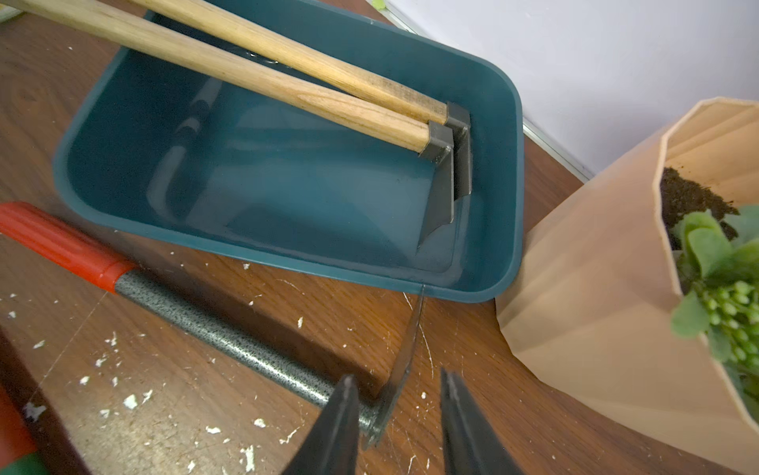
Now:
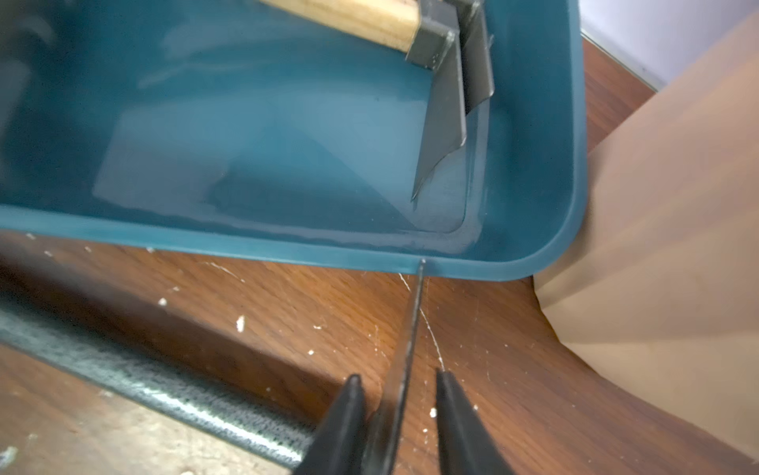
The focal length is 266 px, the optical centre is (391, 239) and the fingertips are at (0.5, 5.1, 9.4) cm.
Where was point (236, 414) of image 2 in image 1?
[300, 375]
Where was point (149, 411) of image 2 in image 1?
[243, 368]
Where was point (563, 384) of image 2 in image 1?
[514, 384]
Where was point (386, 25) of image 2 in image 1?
[408, 139]
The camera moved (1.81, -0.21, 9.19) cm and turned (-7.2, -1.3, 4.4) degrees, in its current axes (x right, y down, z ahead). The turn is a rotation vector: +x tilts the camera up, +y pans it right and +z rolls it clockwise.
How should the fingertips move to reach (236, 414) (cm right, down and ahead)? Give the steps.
Match in image 1: (300, 375)
Lens distortion: small
Corrected for the turn = (300, 375) rotated by (7.2, 1.3, -4.4) degrees = (320, 340)
Parallax in x = 320 - 236 = 84 px
Pixels from centre = 320 - 391 = -71 px
Depth = (focal length × move right - pixels from centre × move ahead) / parallax = (266 × 1.81 - (-71) × 9.19) / 84 = (481.46 - (-652.49)) / 84 = 1133.95 / 84 = 13.5 cm
Right of the camera ≈ -7.9 cm
Down from the camera ≈ 8.3 cm
Offset = (right, down, depth) - fingertips = (-7.9, 8.3, 13.5) - (0.5, 5.1, 9.4) = (-8.4, 3.2, 4.1) cm
Is that point where the fingertips would close? no
